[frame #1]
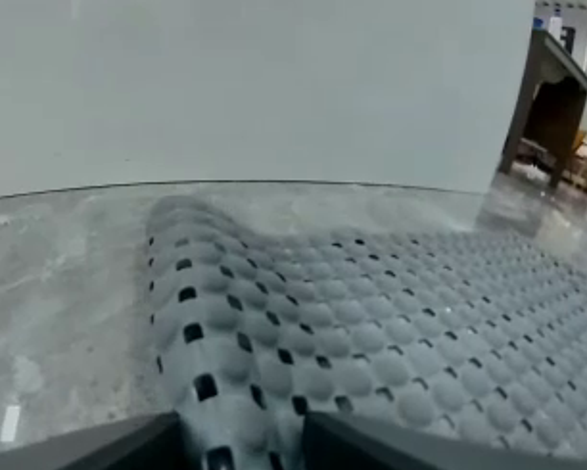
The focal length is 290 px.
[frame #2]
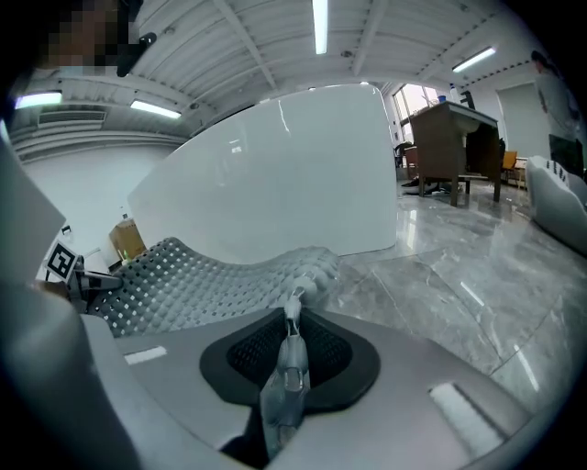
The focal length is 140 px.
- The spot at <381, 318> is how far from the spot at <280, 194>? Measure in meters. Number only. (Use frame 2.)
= 0.421
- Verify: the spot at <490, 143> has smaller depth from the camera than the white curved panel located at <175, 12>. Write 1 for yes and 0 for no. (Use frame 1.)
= 0
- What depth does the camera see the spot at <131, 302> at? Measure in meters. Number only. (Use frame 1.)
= 0.173
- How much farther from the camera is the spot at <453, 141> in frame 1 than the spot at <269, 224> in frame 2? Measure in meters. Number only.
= 0.121
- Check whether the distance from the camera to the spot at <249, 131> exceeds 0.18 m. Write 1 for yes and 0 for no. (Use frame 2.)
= 1
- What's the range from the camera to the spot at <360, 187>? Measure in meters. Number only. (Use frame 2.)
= 0.391
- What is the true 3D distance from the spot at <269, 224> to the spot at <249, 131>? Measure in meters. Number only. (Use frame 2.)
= 0.310
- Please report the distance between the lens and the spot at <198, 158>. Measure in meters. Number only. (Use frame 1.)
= 0.408
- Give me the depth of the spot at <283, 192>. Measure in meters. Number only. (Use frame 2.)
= 0.425
